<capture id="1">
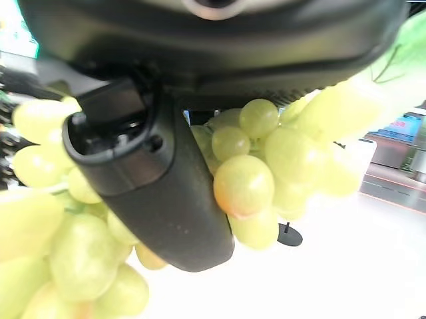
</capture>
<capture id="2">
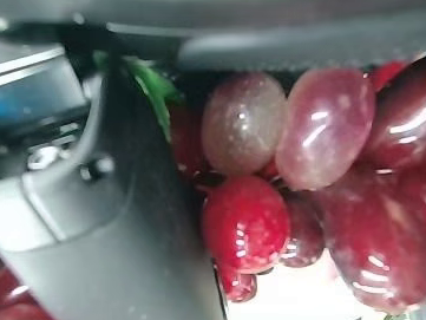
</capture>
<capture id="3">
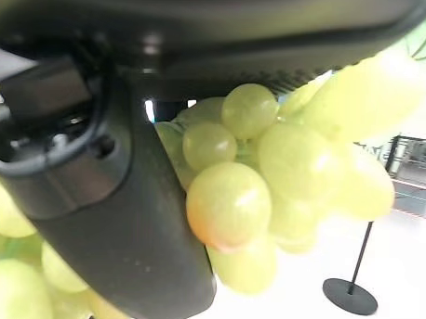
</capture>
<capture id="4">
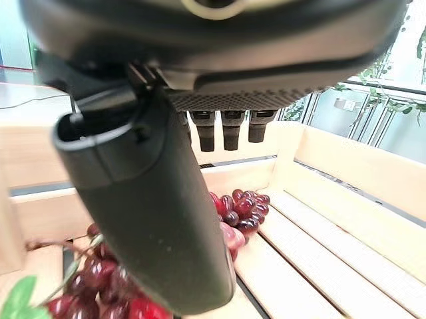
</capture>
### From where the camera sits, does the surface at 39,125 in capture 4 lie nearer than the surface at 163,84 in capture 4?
No.

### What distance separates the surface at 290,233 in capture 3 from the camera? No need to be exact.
The surface at 290,233 in capture 3 sits about 9 cm away.

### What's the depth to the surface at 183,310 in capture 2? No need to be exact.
Around 7 cm.

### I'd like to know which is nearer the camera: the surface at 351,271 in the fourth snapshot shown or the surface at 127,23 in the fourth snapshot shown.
Closer: the surface at 127,23 in the fourth snapshot shown

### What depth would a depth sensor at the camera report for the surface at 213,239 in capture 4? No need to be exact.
Depth: 8 cm.

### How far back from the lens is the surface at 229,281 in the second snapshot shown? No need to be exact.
It's roughly 8 cm from the lens.

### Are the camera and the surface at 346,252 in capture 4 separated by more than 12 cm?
Yes.

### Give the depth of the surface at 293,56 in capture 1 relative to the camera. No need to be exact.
The camera is 5 cm from the surface at 293,56 in capture 1.

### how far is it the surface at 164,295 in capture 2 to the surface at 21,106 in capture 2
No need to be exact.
My estimate is 4 cm.

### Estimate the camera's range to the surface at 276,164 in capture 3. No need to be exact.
Roughly 8 cm.

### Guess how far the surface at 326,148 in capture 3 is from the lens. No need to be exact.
About 8 cm.

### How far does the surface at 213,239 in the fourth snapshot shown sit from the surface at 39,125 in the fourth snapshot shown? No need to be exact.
Around 19 cm.

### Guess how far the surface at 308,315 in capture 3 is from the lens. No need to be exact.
Somewhere near 121 cm.

